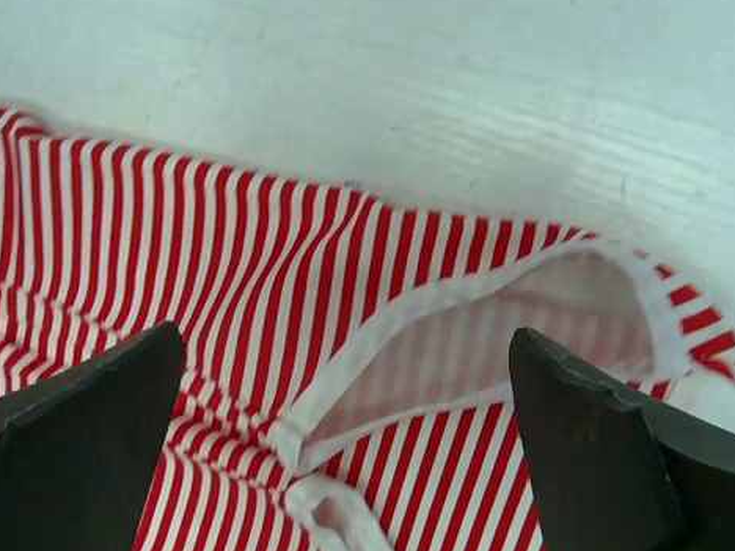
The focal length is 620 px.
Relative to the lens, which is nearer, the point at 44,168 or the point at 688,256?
the point at 688,256

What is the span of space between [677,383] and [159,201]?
0.223 metres

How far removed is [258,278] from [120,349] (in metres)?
0.136

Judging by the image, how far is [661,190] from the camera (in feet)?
0.732

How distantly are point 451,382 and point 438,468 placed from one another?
38mm

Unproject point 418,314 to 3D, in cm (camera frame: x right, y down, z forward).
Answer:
(2.1, 1.6, 25.0)

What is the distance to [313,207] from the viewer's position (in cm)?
25.2

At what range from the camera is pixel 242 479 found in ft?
0.877

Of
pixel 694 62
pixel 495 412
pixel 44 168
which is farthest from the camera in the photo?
pixel 44 168

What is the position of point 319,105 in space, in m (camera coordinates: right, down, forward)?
(-0.019, -0.069, 0.249)

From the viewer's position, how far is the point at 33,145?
10.70 inches

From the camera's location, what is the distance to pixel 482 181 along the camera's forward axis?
23.8 centimetres

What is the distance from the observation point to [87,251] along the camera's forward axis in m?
0.278

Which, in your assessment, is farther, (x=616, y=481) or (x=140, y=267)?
(x=140, y=267)

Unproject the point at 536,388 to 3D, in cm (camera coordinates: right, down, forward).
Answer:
(3.5, 2.4, 12.8)

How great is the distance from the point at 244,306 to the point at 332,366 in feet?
0.147

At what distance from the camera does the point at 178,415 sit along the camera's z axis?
0.936ft

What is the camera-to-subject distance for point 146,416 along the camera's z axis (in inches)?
4.96

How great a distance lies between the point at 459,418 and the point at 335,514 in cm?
7.2

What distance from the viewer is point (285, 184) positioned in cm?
25.4

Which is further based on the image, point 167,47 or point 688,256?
point 167,47

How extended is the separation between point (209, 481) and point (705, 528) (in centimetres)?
25.5

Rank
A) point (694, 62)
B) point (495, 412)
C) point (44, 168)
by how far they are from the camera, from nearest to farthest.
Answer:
point (694, 62) < point (495, 412) < point (44, 168)
